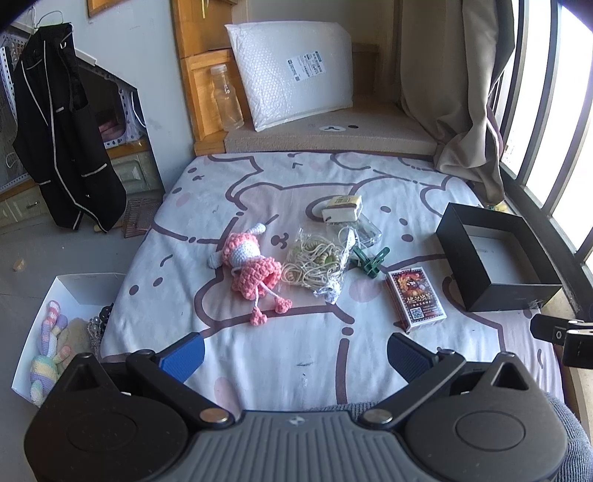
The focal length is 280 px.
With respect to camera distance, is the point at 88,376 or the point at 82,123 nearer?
the point at 88,376

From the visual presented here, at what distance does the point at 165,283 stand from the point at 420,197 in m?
0.510

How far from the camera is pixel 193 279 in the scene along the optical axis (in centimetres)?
39.4

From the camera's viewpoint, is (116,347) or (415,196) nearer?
(116,347)

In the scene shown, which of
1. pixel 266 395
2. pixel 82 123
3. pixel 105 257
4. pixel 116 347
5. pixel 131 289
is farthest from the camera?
pixel 105 257

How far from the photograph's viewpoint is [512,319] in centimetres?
33.5

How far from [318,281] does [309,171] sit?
313mm

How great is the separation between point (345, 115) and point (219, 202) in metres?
0.490

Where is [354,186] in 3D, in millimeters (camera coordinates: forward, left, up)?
(542, -122, 171)

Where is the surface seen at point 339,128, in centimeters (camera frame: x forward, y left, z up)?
(64.8, -11.7, 36.7)

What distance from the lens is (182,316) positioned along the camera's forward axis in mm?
356

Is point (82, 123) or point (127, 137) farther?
point (127, 137)

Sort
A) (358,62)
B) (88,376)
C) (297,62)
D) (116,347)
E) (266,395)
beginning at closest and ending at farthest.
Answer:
(88,376), (266,395), (116,347), (297,62), (358,62)

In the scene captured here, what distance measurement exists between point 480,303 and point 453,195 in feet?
1.042

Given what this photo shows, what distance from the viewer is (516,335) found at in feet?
1.042

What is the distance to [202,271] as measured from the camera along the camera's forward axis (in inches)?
15.90

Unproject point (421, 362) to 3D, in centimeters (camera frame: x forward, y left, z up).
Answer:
(9.9, -5.1, -3.8)

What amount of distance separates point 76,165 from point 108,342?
0.583 m

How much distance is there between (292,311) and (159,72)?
639 millimetres

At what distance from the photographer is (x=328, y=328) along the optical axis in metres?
0.344

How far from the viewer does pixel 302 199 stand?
20.19 inches

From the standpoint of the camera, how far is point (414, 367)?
10.5cm

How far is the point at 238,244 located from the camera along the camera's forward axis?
0.372m
